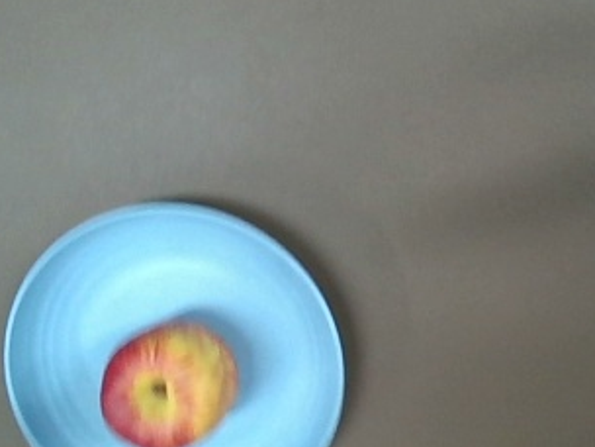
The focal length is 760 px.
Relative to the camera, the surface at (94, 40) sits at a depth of 445 mm.
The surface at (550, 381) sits 450 mm from the camera.
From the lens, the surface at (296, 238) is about 453 mm away.
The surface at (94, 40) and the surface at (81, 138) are 56 mm apart.
